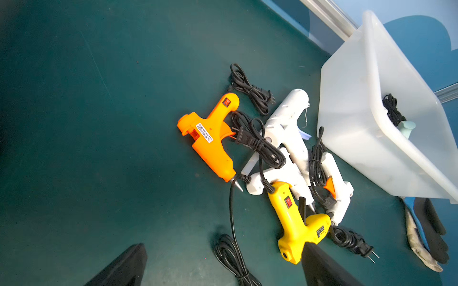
Imagine wiping the image blank with a sideways stroke beginning at the right border. Does the yellow glue gun at x=301, y=233 vanish ahead of the centre point? Yes
In a Ken Burns effect going from the yellow glue gun at x=301, y=233 to the orange hot melt glue gun at x=209, y=130, does the view drift left or right? Left
